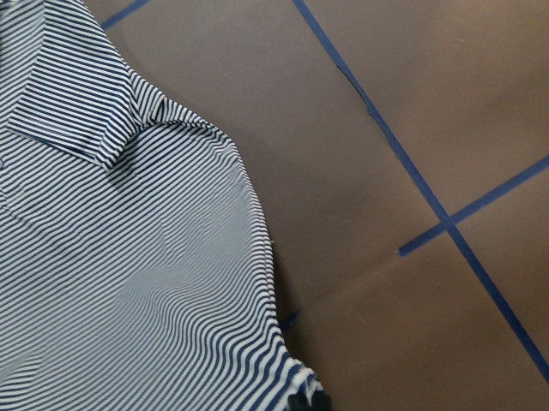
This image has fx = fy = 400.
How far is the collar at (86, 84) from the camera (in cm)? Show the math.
Real size ~ 13.8 cm
Edge pixels: (32, 137), (118, 53)
Size in the image = sqrt((118 - 32)**2 + (137 - 53)**2) = 120 px
Distance = focal length * real size / size in the image = 400 * 13.8 / 120 = 46.0 cm
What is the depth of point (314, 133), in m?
0.428
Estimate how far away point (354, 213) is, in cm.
41.5
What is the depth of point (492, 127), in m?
0.409
